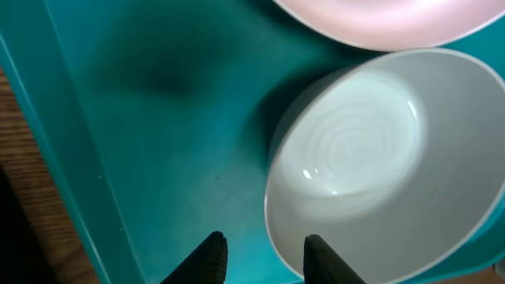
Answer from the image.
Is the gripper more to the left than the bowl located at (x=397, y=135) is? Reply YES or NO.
YES.
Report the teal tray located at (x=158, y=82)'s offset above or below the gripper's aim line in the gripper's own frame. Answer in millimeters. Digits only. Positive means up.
45
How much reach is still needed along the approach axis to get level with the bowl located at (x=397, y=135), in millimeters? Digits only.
76
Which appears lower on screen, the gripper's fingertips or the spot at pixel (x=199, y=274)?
The spot at pixel (x=199, y=274).
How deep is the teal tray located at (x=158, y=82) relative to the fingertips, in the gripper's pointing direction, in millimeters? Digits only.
58
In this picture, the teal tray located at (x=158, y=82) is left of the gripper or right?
left
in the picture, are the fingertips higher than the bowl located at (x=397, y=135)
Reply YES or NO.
NO.
